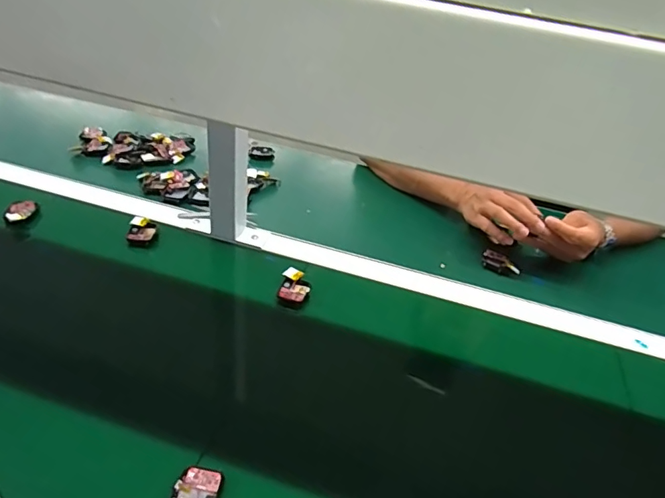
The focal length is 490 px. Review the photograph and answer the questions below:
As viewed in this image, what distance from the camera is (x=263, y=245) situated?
0.70m

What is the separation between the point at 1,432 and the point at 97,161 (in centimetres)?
50.4

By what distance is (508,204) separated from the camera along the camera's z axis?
26.78 inches

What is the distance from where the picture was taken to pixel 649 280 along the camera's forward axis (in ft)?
2.44

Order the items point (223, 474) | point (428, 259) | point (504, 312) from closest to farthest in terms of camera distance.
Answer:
point (223, 474)
point (504, 312)
point (428, 259)

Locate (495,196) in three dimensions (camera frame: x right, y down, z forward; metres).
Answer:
(0.233, -0.075, 0.704)

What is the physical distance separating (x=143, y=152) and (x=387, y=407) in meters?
0.64

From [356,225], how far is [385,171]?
0.519 feet

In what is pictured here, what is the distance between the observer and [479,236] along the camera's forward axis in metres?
0.78

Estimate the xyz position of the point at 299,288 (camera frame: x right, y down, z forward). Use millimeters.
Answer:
(-41, 51, 624)

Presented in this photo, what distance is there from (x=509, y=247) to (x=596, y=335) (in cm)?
19.6

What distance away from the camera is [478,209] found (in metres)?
0.72

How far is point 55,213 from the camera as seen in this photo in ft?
2.31

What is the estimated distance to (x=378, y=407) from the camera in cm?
91.2

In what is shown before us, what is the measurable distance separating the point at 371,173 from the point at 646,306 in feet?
1.61

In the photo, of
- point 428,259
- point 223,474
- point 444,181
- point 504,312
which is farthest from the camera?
point 444,181

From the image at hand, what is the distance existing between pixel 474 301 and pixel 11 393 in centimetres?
53.6

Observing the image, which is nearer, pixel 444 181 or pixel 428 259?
pixel 428 259

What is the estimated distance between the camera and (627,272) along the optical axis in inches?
29.88

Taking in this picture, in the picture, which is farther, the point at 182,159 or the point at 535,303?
the point at 182,159

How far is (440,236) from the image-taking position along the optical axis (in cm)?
76.8

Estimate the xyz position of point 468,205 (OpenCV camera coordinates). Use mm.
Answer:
(207, -66, 749)

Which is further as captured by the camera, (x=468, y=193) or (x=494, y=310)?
(x=468, y=193)
